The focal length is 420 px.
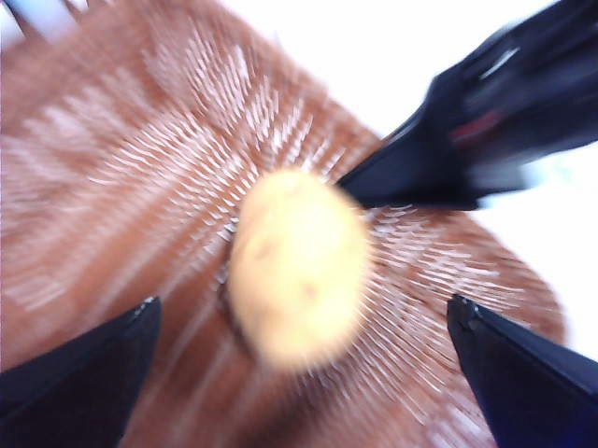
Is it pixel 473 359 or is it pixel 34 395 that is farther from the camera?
pixel 473 359

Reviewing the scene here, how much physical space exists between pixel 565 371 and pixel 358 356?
16.4 cm

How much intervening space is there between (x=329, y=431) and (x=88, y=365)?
16.6 centimetres

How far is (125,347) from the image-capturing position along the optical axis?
8.8 cm

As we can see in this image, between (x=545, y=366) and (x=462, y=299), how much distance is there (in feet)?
0.113

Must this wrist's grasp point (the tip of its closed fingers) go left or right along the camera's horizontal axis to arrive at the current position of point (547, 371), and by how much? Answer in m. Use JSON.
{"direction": "right", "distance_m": 0.043}

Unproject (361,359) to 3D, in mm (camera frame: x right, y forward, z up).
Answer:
(30, 229, -73)

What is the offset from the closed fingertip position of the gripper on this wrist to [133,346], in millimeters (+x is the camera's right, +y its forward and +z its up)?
(-37, -41, 1)

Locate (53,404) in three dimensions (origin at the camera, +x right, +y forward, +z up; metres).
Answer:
(-0.038, 0.064, -0.027)

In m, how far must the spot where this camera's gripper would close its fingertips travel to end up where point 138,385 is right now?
0.057

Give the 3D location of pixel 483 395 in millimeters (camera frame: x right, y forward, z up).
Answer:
(36, 86, -35)

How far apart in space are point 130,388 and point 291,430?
144 mm

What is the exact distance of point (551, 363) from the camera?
7.6 cm

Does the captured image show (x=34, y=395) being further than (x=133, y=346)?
No

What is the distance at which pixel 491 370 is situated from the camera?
8.6cm

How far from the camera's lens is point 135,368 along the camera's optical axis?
87 millimetres

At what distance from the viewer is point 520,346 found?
0.083m

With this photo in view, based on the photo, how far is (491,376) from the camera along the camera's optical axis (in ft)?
0.274

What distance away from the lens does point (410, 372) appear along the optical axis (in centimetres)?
22.9

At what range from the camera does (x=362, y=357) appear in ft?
0.753

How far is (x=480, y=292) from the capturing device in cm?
23.7
